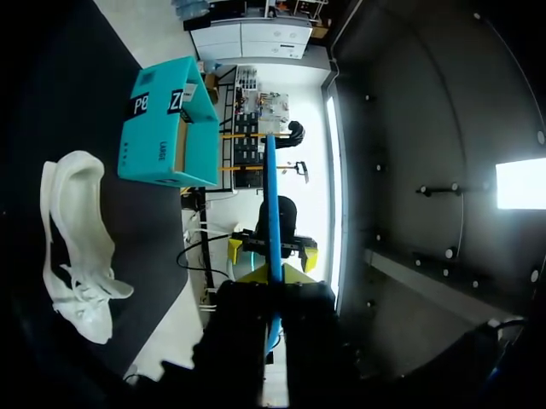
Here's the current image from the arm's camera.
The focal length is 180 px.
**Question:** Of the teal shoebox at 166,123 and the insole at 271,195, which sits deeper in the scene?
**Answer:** The teal shoebox

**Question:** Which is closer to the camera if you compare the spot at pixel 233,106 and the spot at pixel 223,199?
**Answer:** The spot at pixel 233,106

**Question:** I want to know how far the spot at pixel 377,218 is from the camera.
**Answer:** 3.20 m

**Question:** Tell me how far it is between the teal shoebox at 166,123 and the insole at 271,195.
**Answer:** 0.31 m

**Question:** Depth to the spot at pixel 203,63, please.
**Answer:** 2.12 m

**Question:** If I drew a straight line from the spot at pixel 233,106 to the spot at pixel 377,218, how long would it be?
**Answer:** 3.39 m

